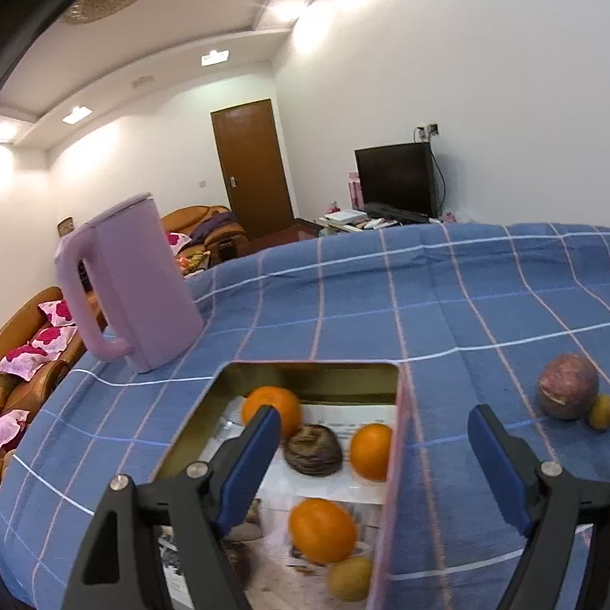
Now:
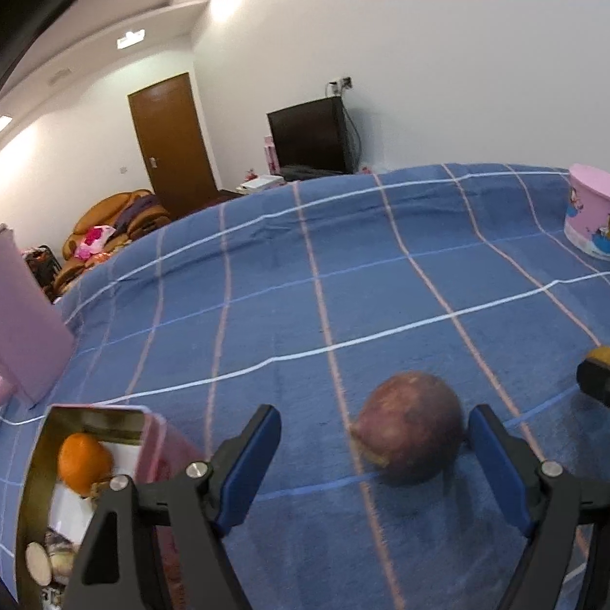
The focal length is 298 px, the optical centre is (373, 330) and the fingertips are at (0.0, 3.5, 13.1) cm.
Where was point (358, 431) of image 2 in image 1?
[545, 385]
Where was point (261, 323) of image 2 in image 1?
[435, 325]
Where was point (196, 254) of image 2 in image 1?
[359, 266]
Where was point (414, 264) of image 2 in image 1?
[537, 297]
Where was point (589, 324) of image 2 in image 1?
out of view
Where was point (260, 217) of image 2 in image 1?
[419, 246]
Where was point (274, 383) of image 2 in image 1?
[463, 364]
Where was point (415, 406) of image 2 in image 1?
[581, 369]
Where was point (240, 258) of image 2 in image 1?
[401, 276]
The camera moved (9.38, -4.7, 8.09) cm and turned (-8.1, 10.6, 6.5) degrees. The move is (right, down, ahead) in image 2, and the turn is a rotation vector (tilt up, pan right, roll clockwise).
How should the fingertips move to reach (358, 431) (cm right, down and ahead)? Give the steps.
Same point in image 1: (545, 385)
Lens distortion: too large to triangulate
Depth by eye ≈ 12.0 cm
Right of the camera = (x - centre x) * depth / focal length = (358 - 373) * 12.0 / 298 = -0.6 cm
Down from the camera = (y - centre y) * depth / focal length = (431 - 330) * 12.0 / 298 = 4.1 cm
From the fingertips = (right, down, depth) - fingertips = (-0.6, 4.1, 12.0) - (0.0, 3.5, 13.1) = (-0.6, 0.6, -1.1) cm
Between the fingers? yes
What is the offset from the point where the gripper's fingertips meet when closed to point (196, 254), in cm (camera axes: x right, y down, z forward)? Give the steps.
Same point in image 1: (359, 266)
Lens distortion: too large to triangulate
Depth by eye ≈ 27.4 cm
Right of the camera ≈ -19.1 cm
Down from the camera ≈ -8.3 cm
From the fingertips = (right, down, depth) - fingertips = (-19.1, -8.3, 27.4) - (0.0, 3.5, 13.1) = (-19.1, -11.8, 14.3) cm
Between the fingers? no
